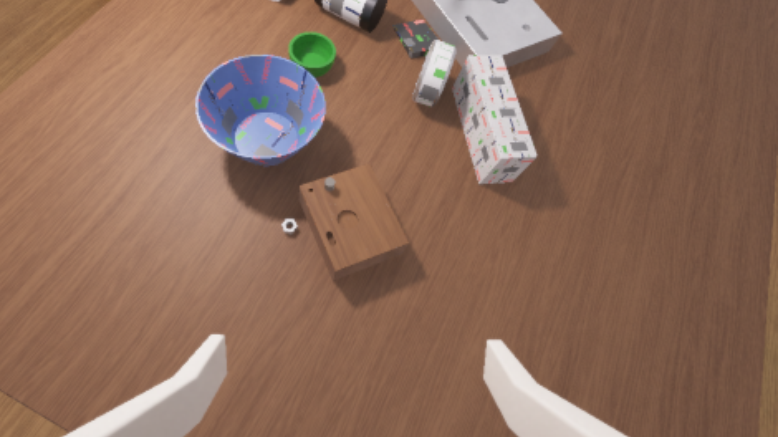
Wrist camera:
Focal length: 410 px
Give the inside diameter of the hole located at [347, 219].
~2.5 cm

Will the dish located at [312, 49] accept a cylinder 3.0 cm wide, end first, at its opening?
yes

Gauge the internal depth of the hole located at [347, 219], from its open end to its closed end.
~0.5 cm

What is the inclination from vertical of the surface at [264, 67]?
~22°

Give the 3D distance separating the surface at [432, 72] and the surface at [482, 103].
~7.8 cm

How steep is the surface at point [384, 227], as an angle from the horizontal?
~0°

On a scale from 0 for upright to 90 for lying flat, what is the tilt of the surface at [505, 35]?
~90°

